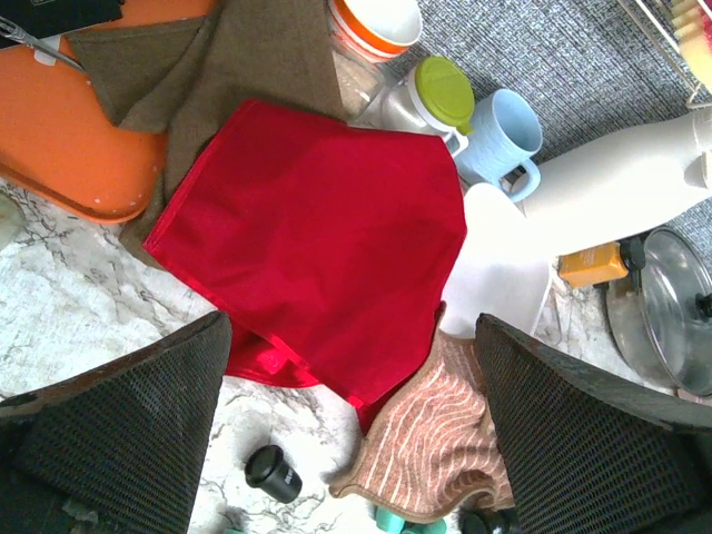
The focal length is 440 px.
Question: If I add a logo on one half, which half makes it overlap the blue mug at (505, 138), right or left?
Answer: right

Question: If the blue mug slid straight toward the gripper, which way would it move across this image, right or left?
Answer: left

